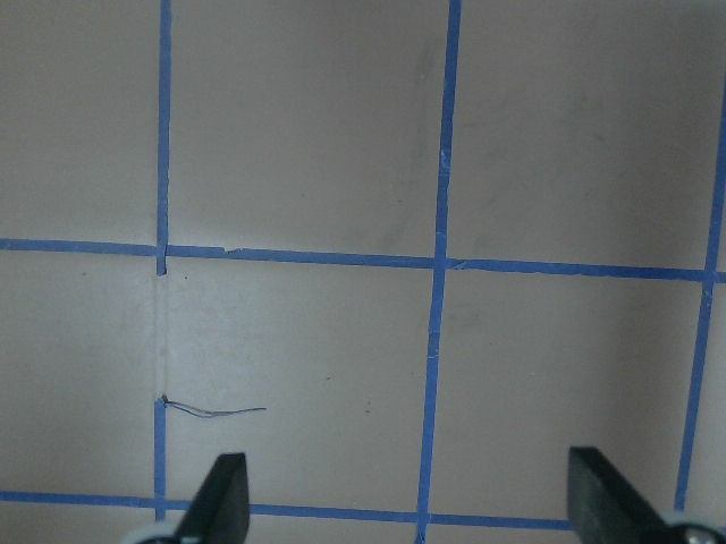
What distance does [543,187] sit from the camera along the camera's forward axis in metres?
0.462

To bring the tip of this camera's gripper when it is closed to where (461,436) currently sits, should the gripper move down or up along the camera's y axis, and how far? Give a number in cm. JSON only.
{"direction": "down", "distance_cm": 9.5}

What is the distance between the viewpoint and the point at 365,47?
17.72 inches

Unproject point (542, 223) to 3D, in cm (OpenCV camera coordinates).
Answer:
(15.6, -4.3, 46.6)

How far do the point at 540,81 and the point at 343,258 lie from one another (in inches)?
9.01

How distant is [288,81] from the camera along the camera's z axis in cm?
45.4

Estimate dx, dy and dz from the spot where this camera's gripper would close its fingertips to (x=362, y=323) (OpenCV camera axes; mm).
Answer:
(-14, -11, 318)

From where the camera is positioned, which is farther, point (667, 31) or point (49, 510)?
point (49, 510)

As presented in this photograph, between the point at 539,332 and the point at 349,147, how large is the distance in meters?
0.237

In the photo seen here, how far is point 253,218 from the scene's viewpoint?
468 mm

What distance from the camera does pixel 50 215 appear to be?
47.0cm

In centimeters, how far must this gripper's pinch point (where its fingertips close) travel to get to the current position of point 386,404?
33.2

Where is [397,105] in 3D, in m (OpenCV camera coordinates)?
(0.028, -0.144, 0.456)

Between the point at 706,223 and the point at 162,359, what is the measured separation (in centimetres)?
50.2

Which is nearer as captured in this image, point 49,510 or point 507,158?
point 507,158

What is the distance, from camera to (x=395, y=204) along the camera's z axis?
1.526 feet

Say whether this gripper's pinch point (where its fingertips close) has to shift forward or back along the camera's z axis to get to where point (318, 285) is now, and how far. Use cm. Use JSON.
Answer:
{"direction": "forward", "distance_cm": 31.4}

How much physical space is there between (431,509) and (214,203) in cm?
34.7

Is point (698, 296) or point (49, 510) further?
point (49, 510)

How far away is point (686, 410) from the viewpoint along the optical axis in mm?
483

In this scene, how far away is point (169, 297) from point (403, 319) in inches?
8.35

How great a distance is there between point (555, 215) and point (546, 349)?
12.1cm

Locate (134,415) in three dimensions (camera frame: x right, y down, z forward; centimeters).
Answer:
(-21.5, 13.3, 49.0)

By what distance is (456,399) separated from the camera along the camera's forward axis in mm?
485

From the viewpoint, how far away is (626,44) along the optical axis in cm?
44.7
